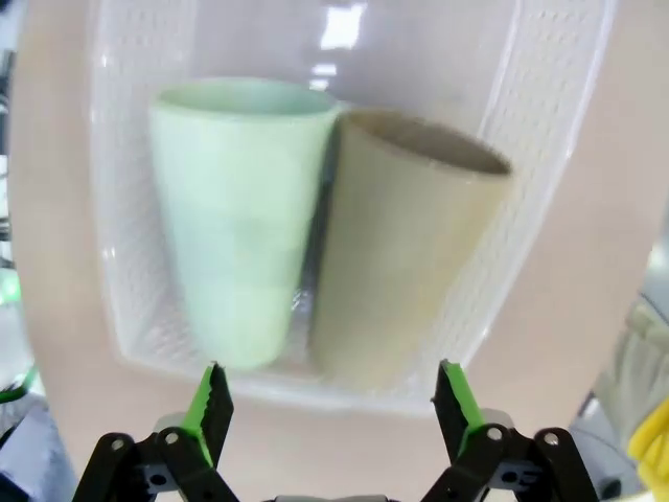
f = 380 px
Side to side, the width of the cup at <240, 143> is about 0.072 m.
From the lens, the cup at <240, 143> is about 0.130 m away.
